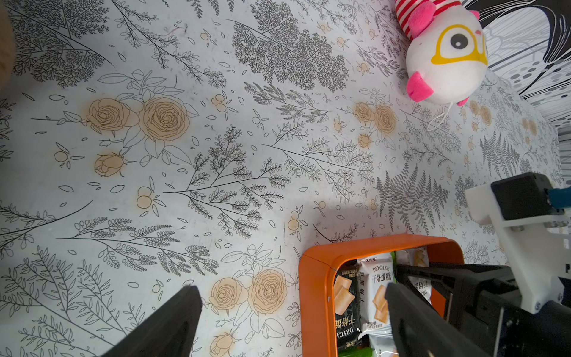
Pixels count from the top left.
**Question:** How much more must the gripper move forward for its fingers to be level with the box near column 315, row 293 in metres? Round it. Use a full sentence.
**Answer:** The forward offset of the box near column 315, row 293 from the gripper's fingertips along the gripper's axis is 0.05 m.

**Question:** quick check: the box near column 315, row 293 left or right of the tool tip
Use a full sentence.
**Answer:** To bring the tool in line with the box near column 315, row 293, nudge it right.

